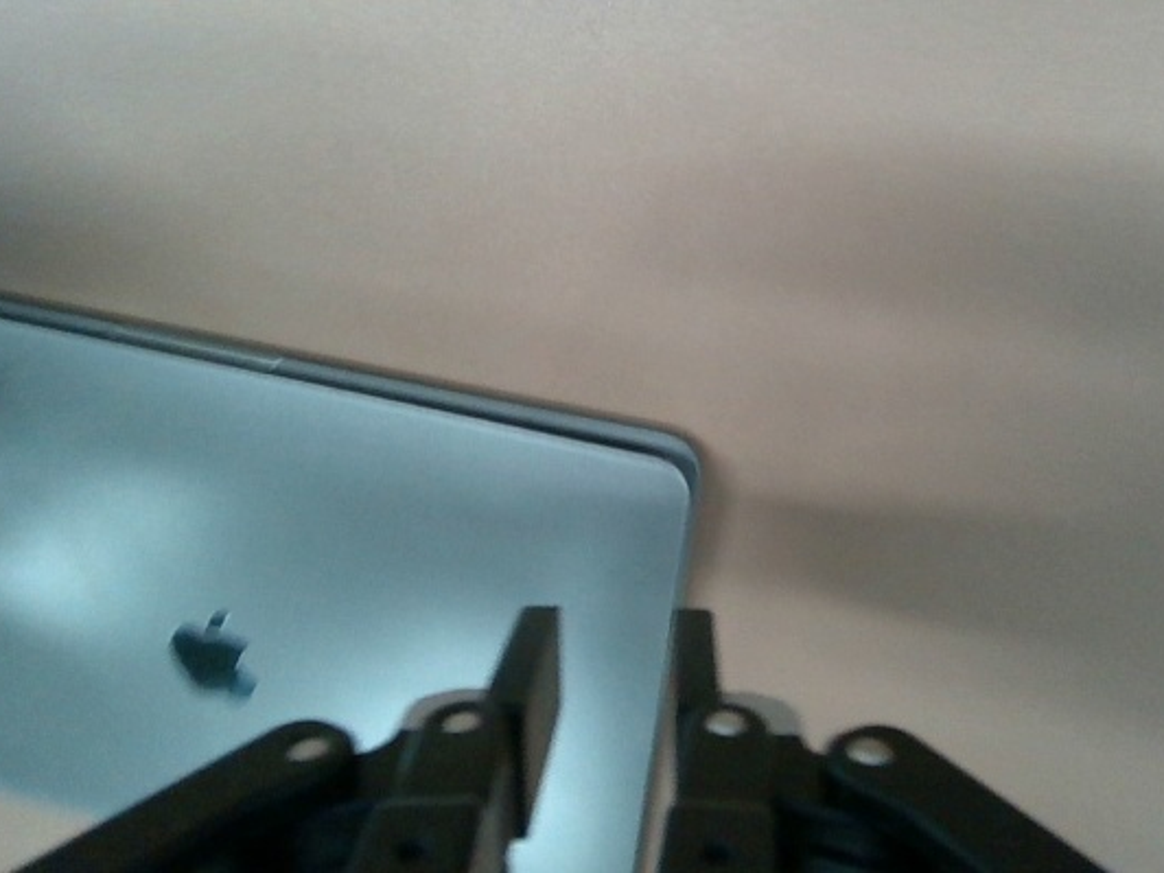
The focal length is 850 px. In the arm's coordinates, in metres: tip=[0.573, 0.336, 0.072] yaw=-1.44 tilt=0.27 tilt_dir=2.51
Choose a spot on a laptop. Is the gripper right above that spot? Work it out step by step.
Laptop: pixel (342, 528)
Where the gripper would land: (681, 495)
Gap right in the picture ≈ -0.102 m
Gap up in the picture ≈ -0.020 m
Picture right, in the arm's axes = (cos(yaw), sin(yaw)) = (cos(-1.44), sin(-1.44)) = (0.130, -0.991)
Picture up, in the arm's axes = (-sin(yaw), cos(yaw)) = (0.991, 0.130)
Move = gap right * picture right + gap up * picture up = -0.102 * (0.130, -0.991) + (-0.020) * (0.991, 0.130) = (-0.033, 0.098) m
Goal = tip + move = (0.573, 0.336) + (-0.033, 0.098) = (0.540, 0.434) m
Length of the move = sqrt((-0.033)^2 + 0.098^2) = 0.103 m
Lined up (within 0.02 m)? 0.103 >= 0.02, so no
